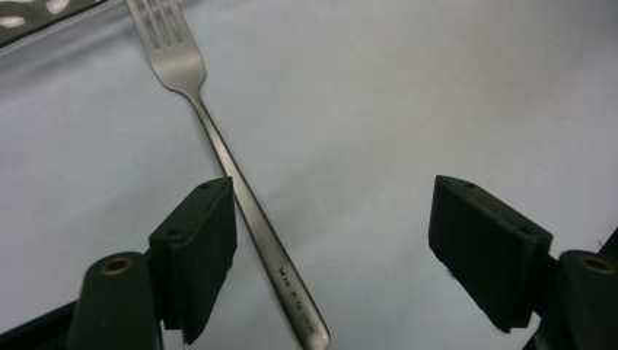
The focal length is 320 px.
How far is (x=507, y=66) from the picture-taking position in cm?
20.5

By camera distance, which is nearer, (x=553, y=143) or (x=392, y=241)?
(x=392, y=241)

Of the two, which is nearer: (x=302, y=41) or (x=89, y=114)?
(x=89, y=114)

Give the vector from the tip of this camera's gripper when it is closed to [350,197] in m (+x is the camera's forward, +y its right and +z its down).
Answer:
(0.041, 0.011, 0.003)

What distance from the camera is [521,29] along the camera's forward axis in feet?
0.716

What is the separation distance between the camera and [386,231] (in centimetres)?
15.3

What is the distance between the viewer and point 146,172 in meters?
0.139

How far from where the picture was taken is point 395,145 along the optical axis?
169mm

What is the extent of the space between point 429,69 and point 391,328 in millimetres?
146

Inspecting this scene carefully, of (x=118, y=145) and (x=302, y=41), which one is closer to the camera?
(x=118, y=145)

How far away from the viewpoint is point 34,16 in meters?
0.137

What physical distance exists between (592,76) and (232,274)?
0.268m

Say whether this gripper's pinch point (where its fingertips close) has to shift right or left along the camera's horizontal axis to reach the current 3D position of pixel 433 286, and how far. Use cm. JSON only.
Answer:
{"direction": "right", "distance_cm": 5.0}

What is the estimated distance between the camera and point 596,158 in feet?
0.644

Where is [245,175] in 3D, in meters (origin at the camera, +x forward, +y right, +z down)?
(0.147, -0.029, 0.000)

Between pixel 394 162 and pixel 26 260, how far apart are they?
0.164m

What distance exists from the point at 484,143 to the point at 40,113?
0.733 feet

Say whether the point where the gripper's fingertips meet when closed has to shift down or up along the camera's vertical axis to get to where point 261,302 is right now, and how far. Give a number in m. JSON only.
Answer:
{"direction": "down", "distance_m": 0.046}

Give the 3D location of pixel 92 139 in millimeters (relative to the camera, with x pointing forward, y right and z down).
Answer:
(138, -95, -16)

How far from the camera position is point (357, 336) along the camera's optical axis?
136 millimetres

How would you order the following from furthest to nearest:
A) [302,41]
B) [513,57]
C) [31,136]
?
[513,57]
[302,41]
[31,136]

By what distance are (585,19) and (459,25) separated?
0.113 m

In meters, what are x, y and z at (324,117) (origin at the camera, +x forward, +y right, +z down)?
(0.165, 0.008, -0.030)

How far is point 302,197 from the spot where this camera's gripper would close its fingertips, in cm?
3.8

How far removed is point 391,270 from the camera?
14.7cm

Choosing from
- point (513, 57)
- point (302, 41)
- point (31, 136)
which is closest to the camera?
point (31, 136)

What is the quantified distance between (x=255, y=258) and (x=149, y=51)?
11.4cm
